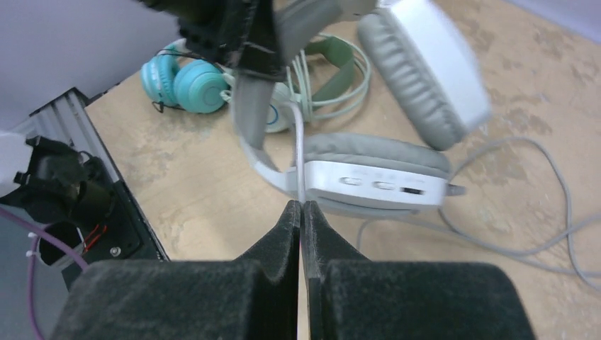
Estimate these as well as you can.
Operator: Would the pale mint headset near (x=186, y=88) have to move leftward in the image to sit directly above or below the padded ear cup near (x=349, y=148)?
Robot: no
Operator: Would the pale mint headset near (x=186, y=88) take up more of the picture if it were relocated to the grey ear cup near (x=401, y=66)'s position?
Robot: yes
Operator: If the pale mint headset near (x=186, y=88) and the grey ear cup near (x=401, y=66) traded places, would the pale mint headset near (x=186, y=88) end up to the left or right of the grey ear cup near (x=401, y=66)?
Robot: right
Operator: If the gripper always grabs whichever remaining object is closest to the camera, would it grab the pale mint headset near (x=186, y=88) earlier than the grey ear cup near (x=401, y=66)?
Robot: no
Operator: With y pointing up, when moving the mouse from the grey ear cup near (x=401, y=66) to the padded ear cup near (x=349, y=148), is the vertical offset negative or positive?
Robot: negative
